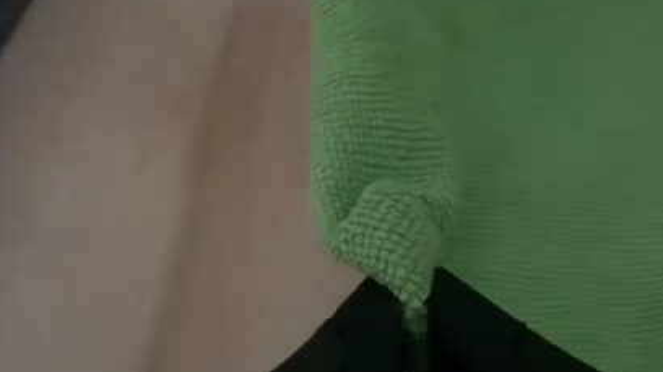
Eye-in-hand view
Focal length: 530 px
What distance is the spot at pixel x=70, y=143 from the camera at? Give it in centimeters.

Roughly 19.5 centimeters from the viewpoint.

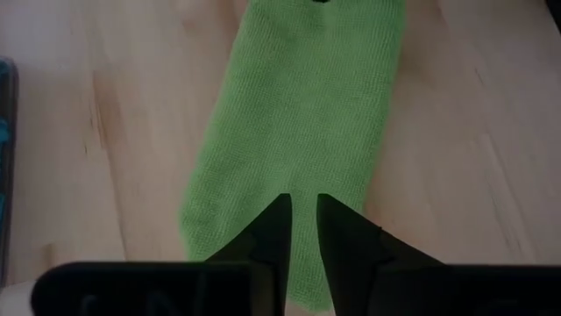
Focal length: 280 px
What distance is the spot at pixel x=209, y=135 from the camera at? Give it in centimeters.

Roughly 19.3 centimeters from the viewpoint.

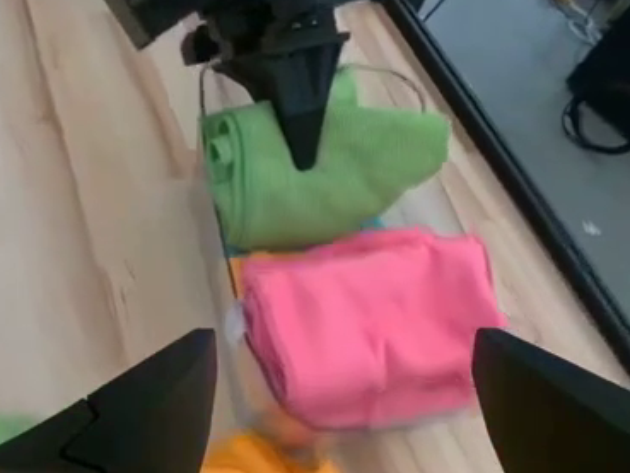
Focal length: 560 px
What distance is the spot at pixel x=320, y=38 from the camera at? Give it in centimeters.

Roughly 29.4 centimeters from the viewpoint.

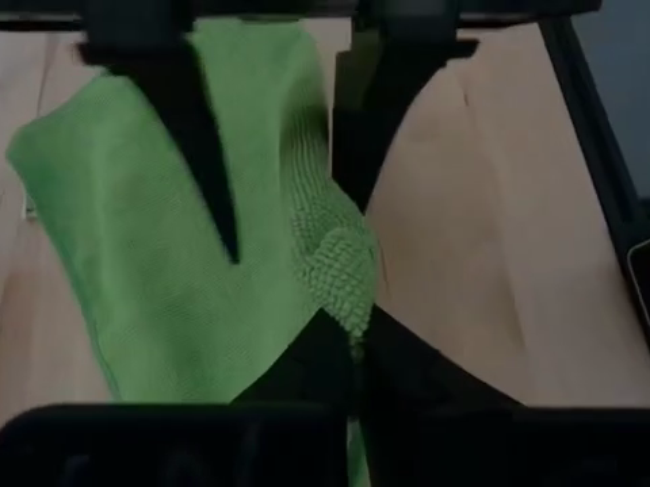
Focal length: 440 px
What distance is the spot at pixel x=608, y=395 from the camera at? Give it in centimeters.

Roughly 20.4 centimeters from the viewpoint.

